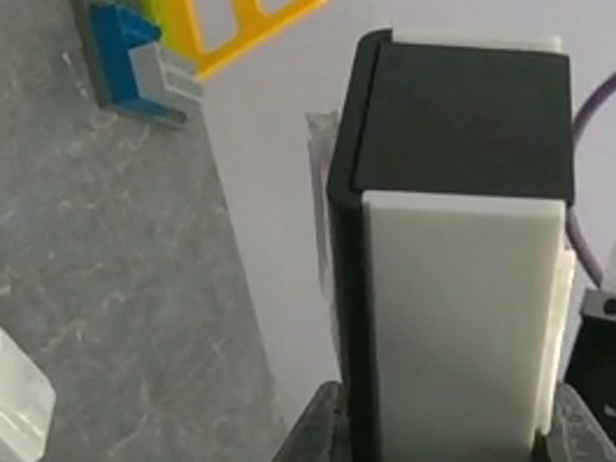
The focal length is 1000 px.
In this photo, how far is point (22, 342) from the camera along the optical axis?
521mm

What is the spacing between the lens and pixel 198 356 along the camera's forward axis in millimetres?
724

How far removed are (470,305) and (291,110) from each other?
0.82 m

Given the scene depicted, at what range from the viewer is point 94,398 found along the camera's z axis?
0.57m

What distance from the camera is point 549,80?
101 millimetres

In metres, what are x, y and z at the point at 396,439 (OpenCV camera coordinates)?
(0.011, 0.025, 0.117)

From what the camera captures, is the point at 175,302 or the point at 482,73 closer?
the point at 482,73

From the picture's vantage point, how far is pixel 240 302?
842mm

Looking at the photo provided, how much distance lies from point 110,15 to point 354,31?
281 mm

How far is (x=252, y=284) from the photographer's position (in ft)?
2.94

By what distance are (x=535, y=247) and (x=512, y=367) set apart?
0.02 m

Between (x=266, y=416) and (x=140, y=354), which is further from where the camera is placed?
(x=266, y=416)

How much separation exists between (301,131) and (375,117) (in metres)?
0.82

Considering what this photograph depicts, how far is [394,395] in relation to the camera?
0.367 ft

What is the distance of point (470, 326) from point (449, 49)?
0.095ft

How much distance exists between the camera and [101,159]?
66.6cm

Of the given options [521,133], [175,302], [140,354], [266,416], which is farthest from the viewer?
[266,416]

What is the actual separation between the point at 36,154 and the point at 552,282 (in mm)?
524

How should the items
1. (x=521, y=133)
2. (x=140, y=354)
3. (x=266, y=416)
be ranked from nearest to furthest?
(x=521, y=133) < (x=140, y=354) < (x=266, y=416)

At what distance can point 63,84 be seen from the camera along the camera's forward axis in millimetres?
644

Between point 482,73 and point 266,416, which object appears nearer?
point 482,73

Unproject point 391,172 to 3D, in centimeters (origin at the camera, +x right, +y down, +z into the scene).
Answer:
(0.8, -0.5, 9.4)

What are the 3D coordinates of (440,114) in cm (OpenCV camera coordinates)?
(1.3, -1.1, 9.9)
